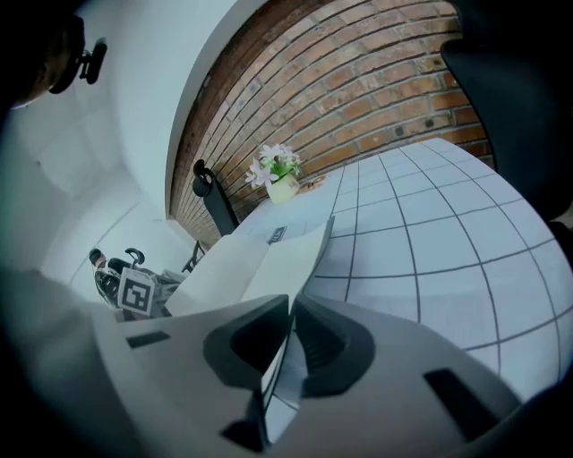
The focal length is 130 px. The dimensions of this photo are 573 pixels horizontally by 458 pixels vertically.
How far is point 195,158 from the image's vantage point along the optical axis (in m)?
0.82

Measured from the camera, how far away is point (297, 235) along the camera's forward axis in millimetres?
268

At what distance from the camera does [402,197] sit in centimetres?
17.5

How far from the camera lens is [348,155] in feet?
1.48

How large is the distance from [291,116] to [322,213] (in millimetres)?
429

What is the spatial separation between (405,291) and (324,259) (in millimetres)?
104

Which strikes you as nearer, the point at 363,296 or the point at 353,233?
the point at 363,296

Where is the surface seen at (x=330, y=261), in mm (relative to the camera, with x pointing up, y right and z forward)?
(-47, 53, 172)

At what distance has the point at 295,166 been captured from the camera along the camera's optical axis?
430 millimetres

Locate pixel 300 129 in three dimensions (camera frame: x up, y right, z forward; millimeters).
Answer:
(378, 37, 457)

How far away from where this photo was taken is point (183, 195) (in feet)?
4.41

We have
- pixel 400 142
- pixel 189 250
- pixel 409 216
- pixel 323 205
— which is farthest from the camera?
pixel 189 250

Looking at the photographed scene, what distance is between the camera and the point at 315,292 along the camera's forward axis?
0.15m

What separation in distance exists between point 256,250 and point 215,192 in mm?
564

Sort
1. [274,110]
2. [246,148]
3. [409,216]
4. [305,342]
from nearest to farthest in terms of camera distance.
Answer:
[305,342]
[409,216]
[274,110]
[246,148]

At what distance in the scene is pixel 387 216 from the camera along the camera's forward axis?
0.17 m

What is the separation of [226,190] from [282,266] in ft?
3.03

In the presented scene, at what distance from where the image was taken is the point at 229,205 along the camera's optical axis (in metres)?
0.65

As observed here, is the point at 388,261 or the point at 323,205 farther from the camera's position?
the point at 323,205

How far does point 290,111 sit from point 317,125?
11.9cm

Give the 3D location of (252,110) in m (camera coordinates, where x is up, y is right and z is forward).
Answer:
(0.499, -0.163, 0.463)

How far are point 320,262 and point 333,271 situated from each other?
25 mm
